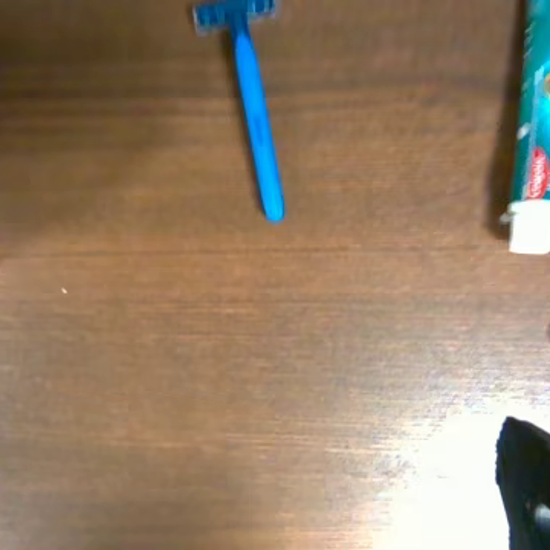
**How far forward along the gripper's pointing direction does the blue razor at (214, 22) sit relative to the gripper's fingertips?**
Roughly 8.4 inches

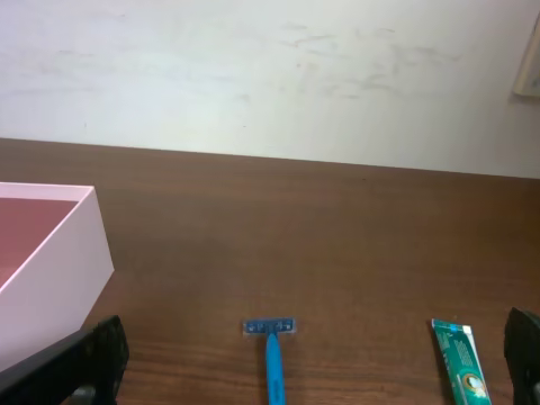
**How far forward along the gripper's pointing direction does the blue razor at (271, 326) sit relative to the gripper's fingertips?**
Roughly 6.3 inches

